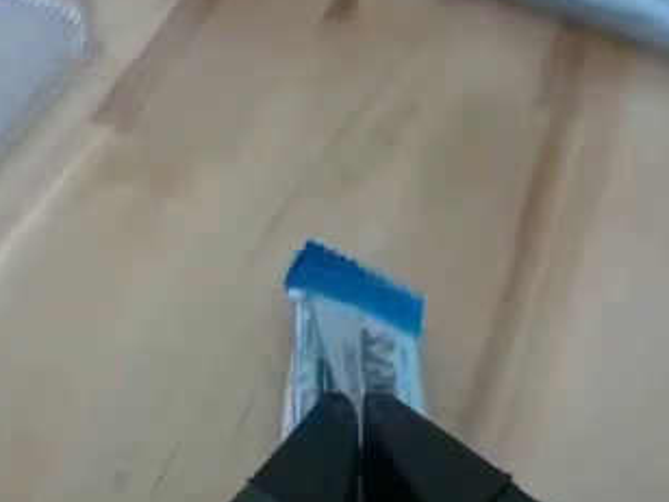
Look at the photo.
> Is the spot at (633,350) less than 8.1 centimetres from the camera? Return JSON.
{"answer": false}
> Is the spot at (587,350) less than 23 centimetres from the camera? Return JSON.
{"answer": true}
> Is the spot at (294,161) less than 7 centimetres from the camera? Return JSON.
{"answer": false}
